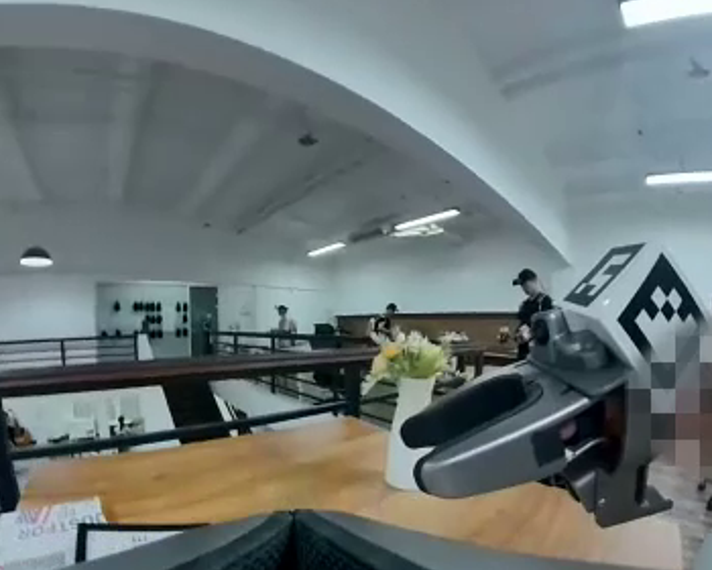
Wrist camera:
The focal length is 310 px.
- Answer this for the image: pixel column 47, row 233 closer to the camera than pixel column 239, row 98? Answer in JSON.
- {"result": false}
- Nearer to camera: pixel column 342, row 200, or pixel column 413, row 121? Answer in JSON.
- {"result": "pixel column 413, row 121"}
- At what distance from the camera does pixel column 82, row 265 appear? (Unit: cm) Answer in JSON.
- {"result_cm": 422}
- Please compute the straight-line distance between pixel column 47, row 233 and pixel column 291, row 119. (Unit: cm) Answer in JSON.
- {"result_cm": 448}
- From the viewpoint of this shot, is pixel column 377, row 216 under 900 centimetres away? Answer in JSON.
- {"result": true}
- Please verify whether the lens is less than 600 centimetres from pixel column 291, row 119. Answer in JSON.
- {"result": true}
